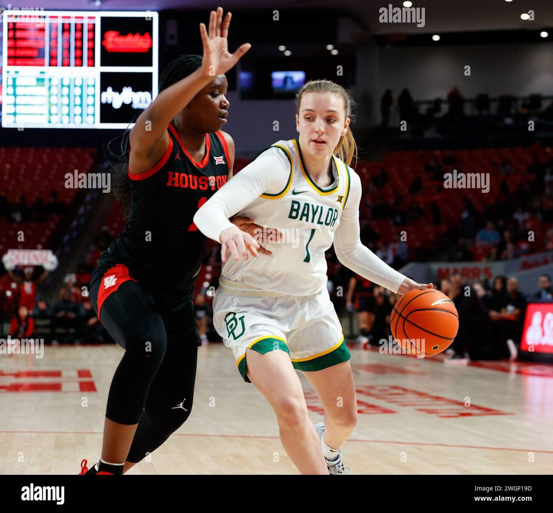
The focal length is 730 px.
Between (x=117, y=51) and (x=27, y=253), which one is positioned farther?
(x=27, y=253)

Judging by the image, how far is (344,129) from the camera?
127 inches

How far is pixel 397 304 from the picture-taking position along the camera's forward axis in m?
3.68

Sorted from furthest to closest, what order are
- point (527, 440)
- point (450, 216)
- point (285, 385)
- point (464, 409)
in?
point (450, 216) > point (464, 409) > point (527, 440) > point (285, 385)

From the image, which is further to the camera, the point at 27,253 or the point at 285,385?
the point at 27,253

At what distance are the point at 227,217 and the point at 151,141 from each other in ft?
1.35

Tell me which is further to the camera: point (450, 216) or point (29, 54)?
point (450, 216)

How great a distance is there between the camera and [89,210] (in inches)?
739

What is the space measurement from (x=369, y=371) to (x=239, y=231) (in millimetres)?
7405

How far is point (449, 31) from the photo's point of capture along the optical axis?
62.7ft

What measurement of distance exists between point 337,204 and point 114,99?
27.6ft

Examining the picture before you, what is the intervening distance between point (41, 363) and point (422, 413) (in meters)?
6.30

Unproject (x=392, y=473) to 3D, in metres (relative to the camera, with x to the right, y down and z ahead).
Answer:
(0.63, 1.18, 3.96)

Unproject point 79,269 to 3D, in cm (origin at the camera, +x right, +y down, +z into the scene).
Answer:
(-421, 28, 1548)

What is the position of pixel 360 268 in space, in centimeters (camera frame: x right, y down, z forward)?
(41, 6, 356)

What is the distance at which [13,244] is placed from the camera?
17297 millimetres

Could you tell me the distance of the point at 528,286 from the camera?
15.3 meters

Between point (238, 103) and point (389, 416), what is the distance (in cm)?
1605

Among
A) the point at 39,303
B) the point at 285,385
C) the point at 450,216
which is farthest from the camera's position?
the point at 450,216

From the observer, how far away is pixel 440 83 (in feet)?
76.0

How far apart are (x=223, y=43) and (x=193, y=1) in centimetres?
1205

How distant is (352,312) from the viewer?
1504 centimetres

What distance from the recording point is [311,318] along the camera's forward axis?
3.20 m
